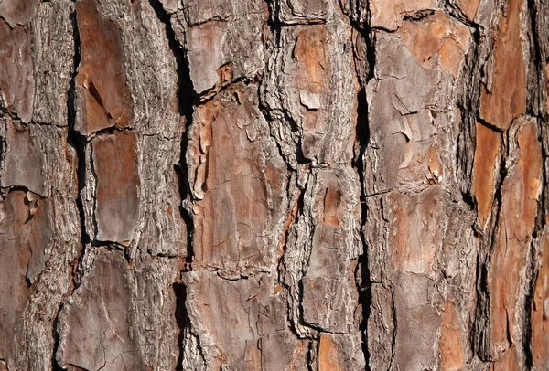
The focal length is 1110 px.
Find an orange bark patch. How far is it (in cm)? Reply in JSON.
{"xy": [513, 237], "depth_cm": 82.2}
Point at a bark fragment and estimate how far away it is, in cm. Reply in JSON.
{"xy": [116, 186], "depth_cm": 78.2}
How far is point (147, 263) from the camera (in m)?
0.781
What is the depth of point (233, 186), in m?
0.759
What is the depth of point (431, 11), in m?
0.758
